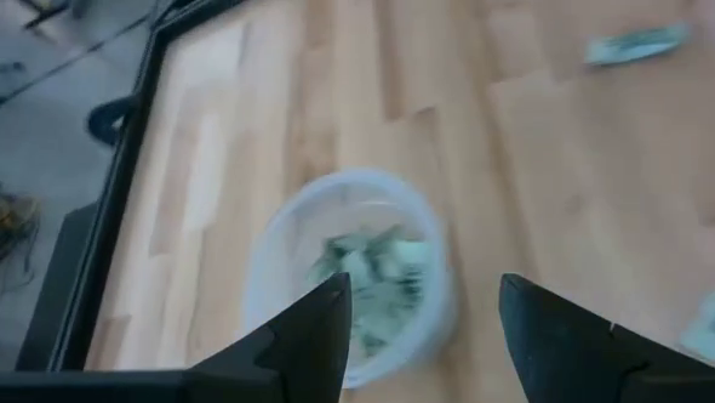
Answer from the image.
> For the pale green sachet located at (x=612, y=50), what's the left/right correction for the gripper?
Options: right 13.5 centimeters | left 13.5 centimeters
right 13.5 centimeters
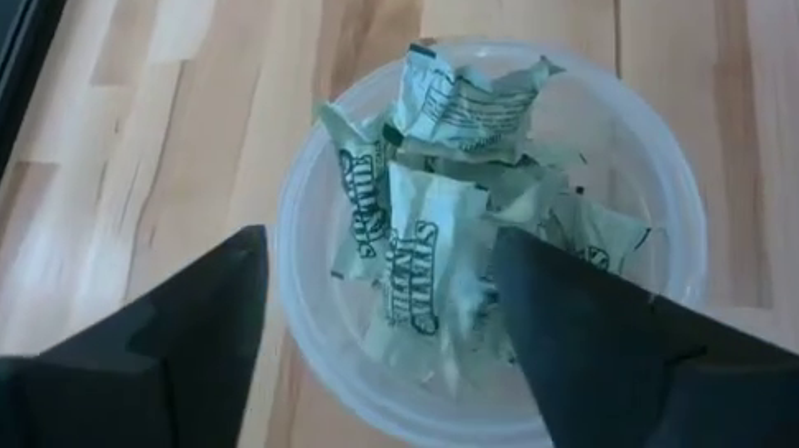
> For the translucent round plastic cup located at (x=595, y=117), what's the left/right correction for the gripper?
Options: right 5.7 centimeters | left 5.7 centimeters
right 5.7 centimeters
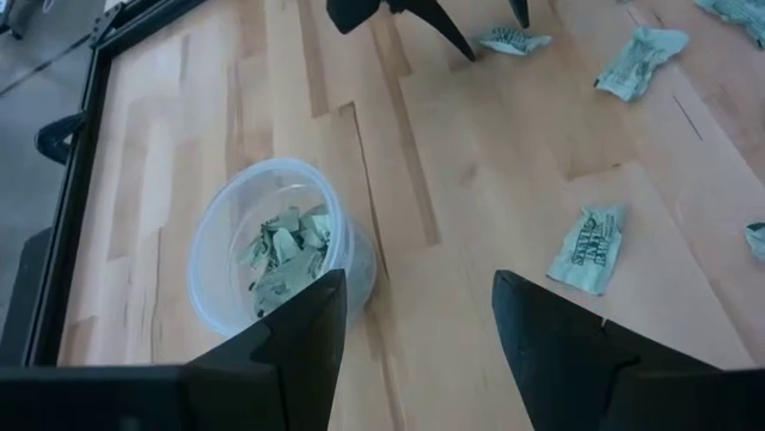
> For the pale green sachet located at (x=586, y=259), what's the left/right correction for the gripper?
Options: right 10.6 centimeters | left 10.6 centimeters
right 10.6 centimeters
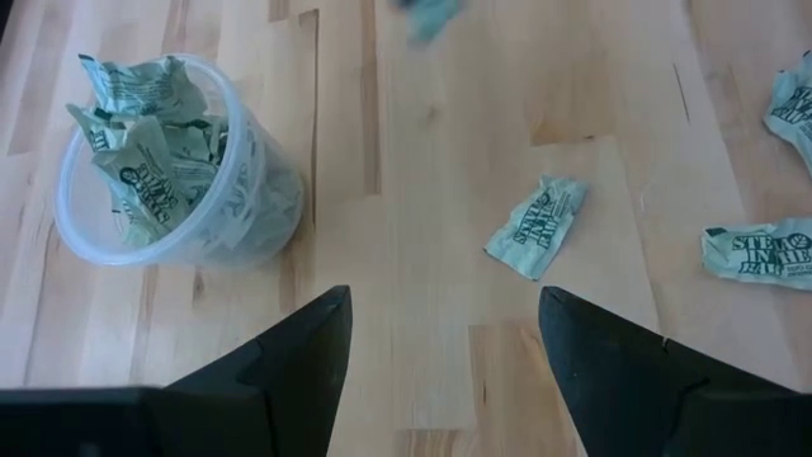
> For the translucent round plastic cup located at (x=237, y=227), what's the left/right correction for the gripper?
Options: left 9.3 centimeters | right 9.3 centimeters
left 9.3 centimeters
